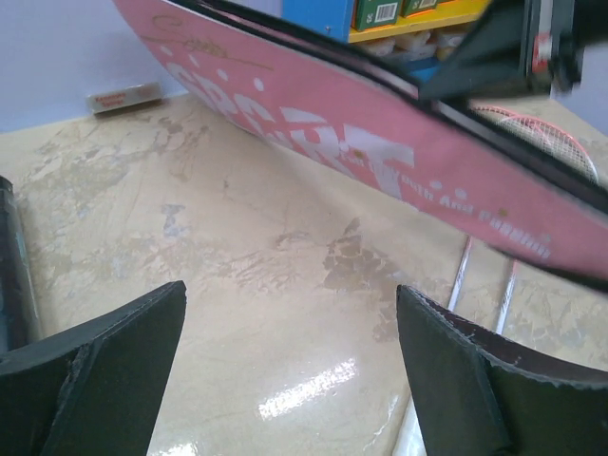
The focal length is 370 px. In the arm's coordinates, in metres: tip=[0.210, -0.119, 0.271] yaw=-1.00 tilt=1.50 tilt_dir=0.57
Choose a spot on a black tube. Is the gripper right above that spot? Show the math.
Black tube: at (20, 323)
Where the gripper would land: (284, 421)
Offset right in the picture: about -0.251 m
Offset up in the picture: about 0.071 m
Picture right, in the arm's axes = (cos(yaw), sin(yaw)) = (cos(-1.00), sin(-1.00)) = (0.540, -0.841)
Picture up, in the arm's axes = (-sin(yaw), cos(yaw)) = (0.841, 0.540)
Move = offset right * picture right + offset up * picture up = -0.251 * (0.540, -0.841) + 0.071 * (0.841, 0.540) = (-0.076, 0.249) m
Goal = tip + move = (0.210, -0.119) + (-0.076, 0.249) = (0.134, 0.130) m
Distance to move = sqrt((-0.076)^2 + 0.249^2) = 0.260 m
Lined up (within 0.02 m)? 0.260 >= 0.02, so no
